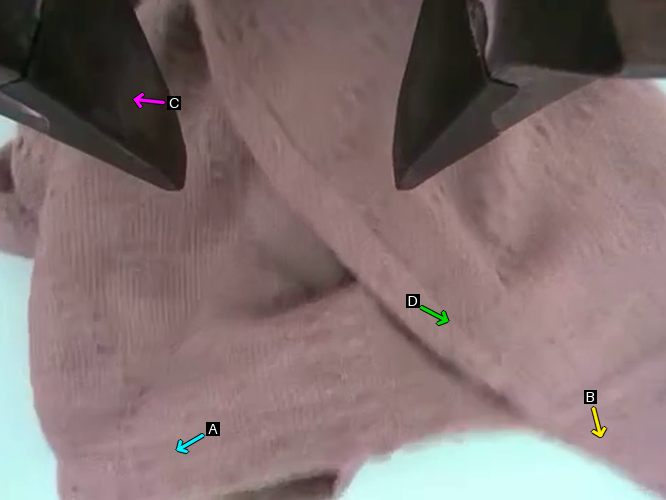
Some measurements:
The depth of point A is 14 centimeters.
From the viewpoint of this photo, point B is 17 centimeters away.
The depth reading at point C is 8 centimeters.
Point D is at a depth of 14 centimeters.
